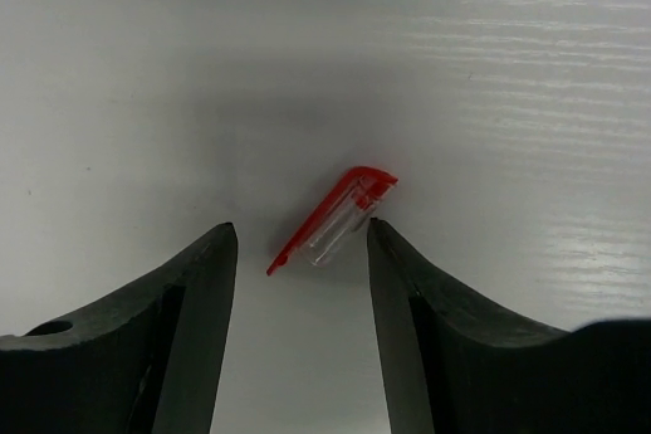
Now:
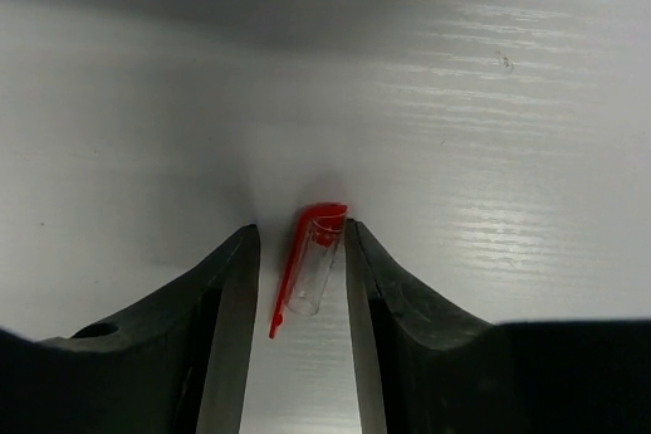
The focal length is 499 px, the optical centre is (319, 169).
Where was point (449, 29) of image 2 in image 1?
out of view
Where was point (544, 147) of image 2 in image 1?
[587, 79]
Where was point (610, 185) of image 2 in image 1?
out of view
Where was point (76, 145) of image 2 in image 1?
[114, 92]
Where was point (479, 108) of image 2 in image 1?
[508, 38]
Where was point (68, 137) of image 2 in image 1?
[107, 85]
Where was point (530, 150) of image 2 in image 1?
[570, 82]
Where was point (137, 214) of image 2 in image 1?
[169, 159]
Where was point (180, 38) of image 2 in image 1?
out of view
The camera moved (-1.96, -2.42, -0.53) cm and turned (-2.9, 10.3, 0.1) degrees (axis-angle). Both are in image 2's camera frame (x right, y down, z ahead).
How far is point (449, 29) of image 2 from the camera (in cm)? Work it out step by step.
In image 1: out of view, so can't triangulate
Estimated depth ≈ 13.4 cm
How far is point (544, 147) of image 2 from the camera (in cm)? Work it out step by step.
In image 1: (587, 79)
Lens distortion: small
Corrected for the turn = (587, 79) rotated by (2.9, -10.3, -0.1) degrees = (482, 60)
Parallax in y = 60 − 147 = -87 px
Pixels from centre = 60 − 169 = -109 px
Depth = (focal length × move down − pixels from centre × move ahead) ÷ parallax = (499 × (-2.42) − (-109) × (-0.53)) ÷ (-87) = (-1207.58 − 57.77) ÷ (-87) = -1265.35 ÷ (-87) = 14.5 cm
